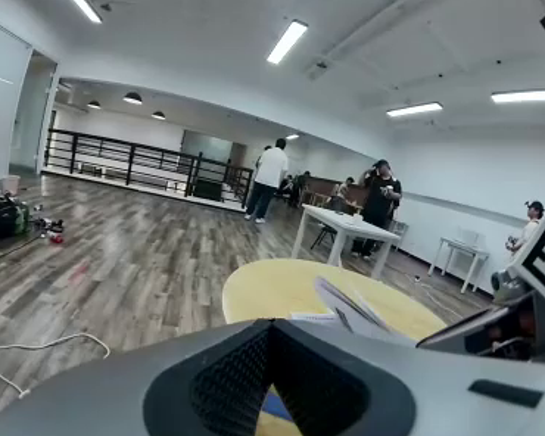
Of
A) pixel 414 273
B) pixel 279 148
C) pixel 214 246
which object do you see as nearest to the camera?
pixel 214 246

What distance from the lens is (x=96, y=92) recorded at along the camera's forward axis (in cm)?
422.8

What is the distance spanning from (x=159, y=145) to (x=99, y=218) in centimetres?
345.9

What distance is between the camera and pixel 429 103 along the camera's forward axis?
3034mm

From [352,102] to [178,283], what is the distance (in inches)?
216.49

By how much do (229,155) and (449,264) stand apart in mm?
5801

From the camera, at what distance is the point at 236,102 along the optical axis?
430.9 centimetres

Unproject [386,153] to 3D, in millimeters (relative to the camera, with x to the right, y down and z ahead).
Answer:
(3133, -1756, 5626)

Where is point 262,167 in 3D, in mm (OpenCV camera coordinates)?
(-180, -964, 4151)

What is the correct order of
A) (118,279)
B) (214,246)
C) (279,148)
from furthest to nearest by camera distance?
1. (279,148)
2. (214,246)
3. (118,279)

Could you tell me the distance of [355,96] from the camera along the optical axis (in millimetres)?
4776

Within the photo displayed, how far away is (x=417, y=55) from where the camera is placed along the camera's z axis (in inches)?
106.16

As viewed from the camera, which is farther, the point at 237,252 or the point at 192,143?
the point at 192,143

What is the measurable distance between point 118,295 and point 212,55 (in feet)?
15.19

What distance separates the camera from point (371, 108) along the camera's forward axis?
4.87 m

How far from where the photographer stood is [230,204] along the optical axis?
202.78 inches

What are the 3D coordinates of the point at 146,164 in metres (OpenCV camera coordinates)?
(-2.827, -1.209, 4.547)

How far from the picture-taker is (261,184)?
4201mm

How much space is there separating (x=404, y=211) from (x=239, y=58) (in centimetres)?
518.8

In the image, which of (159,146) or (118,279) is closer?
(118,279)

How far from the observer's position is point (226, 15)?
9.944 ft

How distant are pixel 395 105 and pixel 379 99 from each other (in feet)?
1.31

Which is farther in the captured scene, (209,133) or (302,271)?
(209,133)
